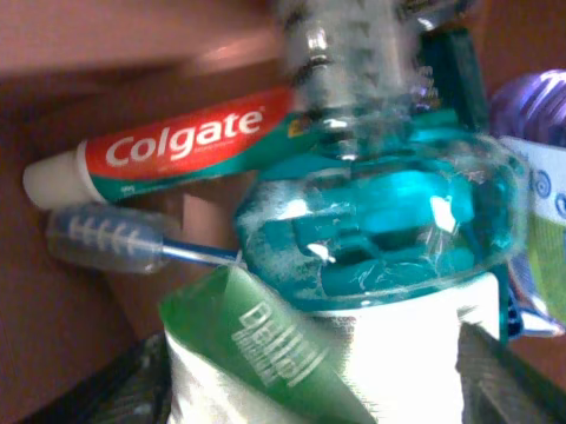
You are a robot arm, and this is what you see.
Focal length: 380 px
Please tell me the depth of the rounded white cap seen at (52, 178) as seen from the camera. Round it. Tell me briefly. It's roughly 12 centimetres from the lens.
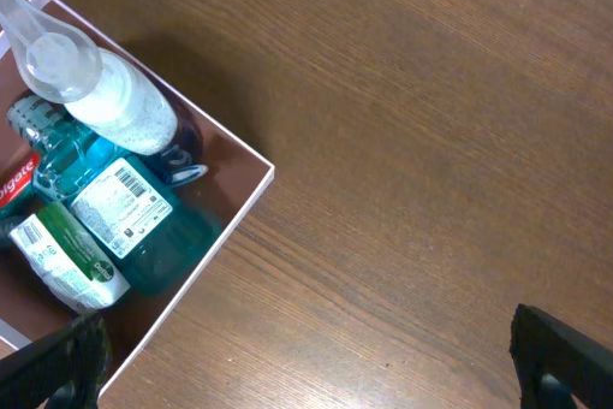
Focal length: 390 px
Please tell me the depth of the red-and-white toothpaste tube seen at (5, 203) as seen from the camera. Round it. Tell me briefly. It's roughly 31 centimetres from the lens.
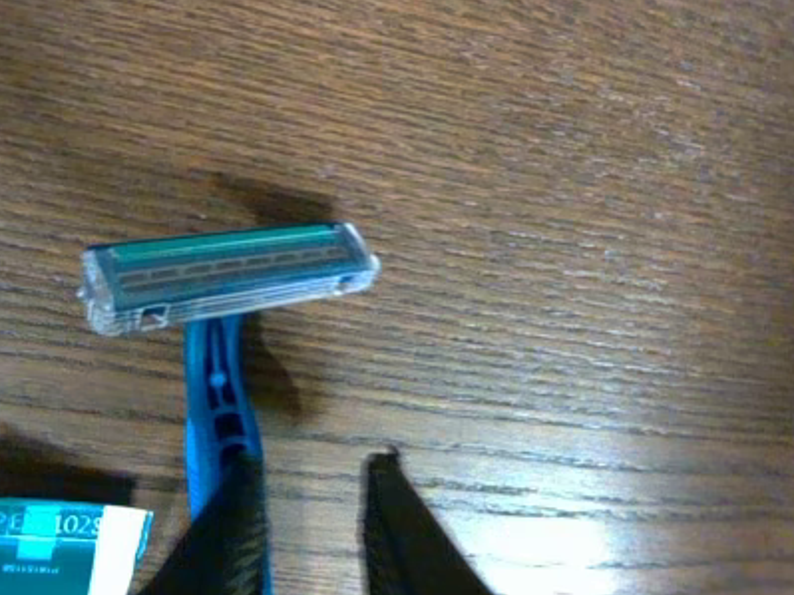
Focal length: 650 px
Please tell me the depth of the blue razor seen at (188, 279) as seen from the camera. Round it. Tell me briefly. It's roughly 9 centimetres from the lens.
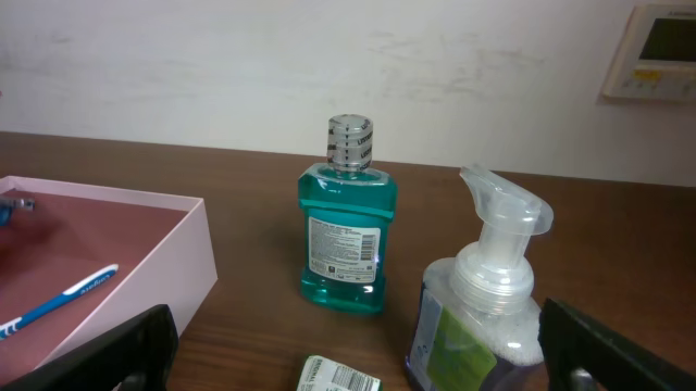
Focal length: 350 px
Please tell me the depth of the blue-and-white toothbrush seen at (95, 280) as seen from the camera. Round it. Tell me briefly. It's roughly 33 centimetres from the lens.
